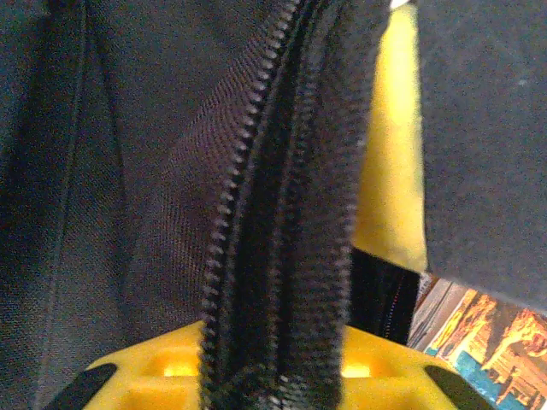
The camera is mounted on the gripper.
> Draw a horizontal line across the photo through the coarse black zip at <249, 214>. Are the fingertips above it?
No.
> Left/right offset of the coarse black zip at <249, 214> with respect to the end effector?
Should be 0.4 cm left.
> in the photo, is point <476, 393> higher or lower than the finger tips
In the photo, point <476, 393> appears lower than the finger tips.
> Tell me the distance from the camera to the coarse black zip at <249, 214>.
Estimated at 5.6 cm.
